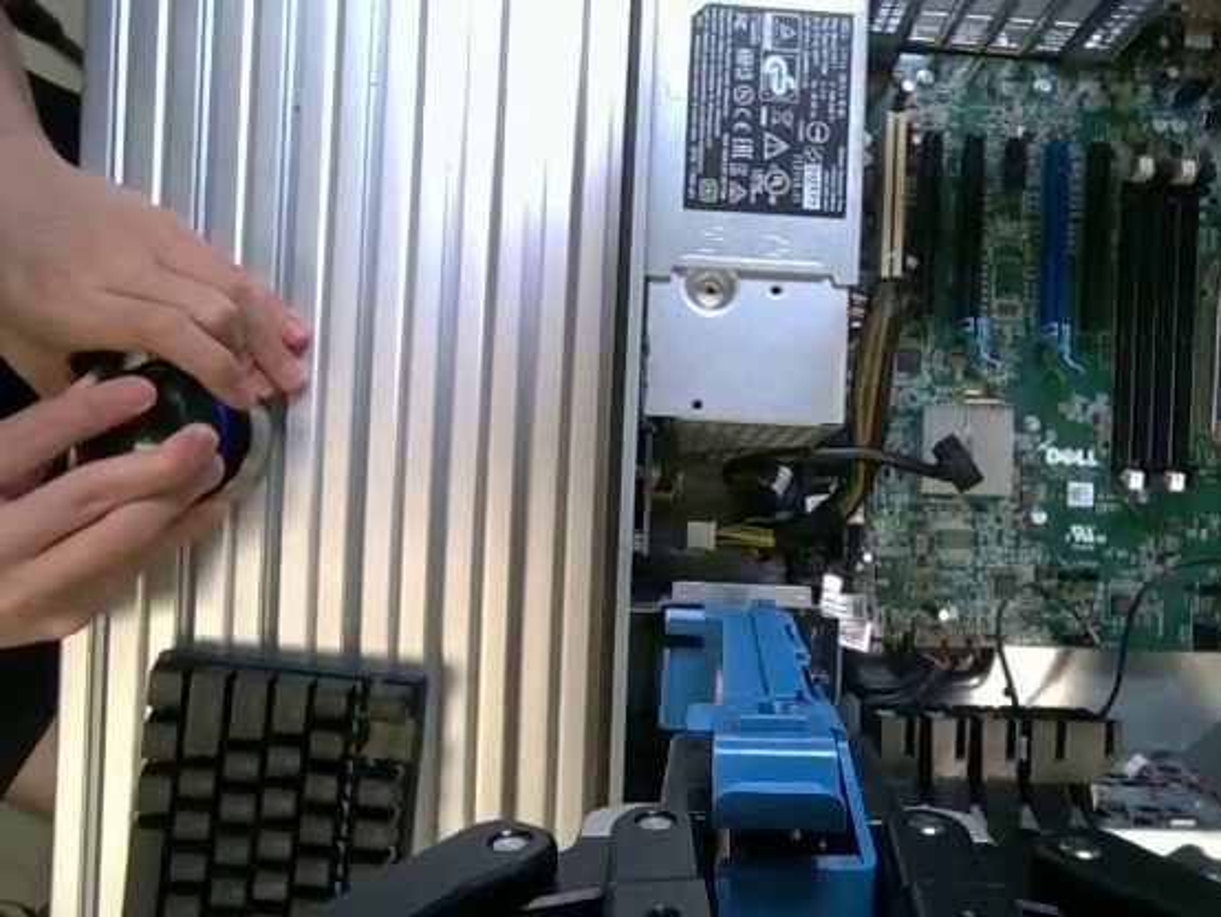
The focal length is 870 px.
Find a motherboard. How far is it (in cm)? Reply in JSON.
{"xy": [1158, 263], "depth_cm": 42.2}
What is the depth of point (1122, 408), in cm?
42.2
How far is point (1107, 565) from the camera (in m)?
0.425
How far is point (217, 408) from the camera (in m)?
0.382
